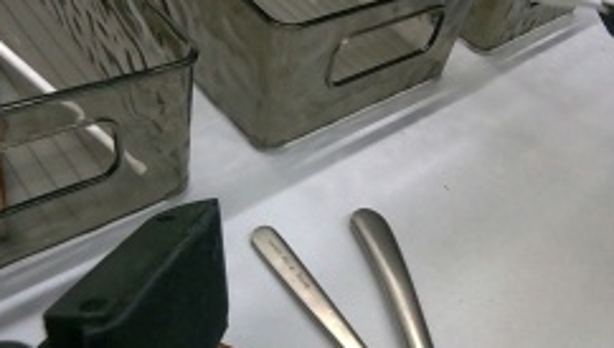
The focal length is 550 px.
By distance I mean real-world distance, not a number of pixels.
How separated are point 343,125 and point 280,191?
0.209ft

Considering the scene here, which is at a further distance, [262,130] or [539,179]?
[539,179]

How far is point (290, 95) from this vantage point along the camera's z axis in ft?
0.873

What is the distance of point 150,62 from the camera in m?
0.248

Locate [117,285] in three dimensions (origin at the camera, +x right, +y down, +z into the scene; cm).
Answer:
(-2.3, 1.4, 7.2)

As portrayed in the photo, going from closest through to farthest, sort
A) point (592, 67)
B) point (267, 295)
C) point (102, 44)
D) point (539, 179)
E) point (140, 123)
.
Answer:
point (140, 123) → point (267, 295) → point (102, 44) → point (539, 179) → point (592, 67)

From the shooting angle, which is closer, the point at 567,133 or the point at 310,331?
the point at 310,331

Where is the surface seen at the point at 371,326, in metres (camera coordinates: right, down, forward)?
(0.028, 0.065, 0.232)

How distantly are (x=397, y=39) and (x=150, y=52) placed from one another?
17.0 cm

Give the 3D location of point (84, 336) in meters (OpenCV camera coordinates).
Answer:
(-0.024, 0.018, 0.064)

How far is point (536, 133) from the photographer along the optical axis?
0.340 meters

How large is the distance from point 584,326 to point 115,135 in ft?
0.729

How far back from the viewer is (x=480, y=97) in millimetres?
354

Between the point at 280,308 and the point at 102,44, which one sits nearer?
the point at 280,308

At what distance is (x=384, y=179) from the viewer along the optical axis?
0.955ft

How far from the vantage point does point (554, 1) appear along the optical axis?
0.735 feet

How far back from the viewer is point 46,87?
27.8 cm

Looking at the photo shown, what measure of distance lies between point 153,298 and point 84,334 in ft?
0.034

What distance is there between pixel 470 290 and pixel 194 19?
18.8 cm

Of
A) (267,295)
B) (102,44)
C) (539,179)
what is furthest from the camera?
(539,179)

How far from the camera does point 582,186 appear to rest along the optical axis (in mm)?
313

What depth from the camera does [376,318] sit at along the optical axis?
0.235m

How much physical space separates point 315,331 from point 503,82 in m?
0.234
